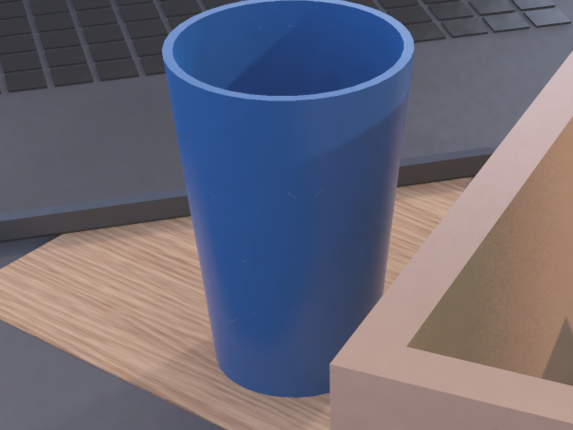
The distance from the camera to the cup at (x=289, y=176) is 504 millimeters.
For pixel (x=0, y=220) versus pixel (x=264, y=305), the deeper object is pixel (x=0, y=220).
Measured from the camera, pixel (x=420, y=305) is 376 millimeters away.
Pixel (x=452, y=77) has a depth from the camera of 724 millimeters.
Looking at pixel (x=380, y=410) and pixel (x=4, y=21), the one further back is pixel (x=4, y=21).
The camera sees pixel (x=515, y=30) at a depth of 763 millimeters.
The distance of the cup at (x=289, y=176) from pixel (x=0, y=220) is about 166 millimeters.
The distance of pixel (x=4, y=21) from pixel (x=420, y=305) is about 448 millimeters.
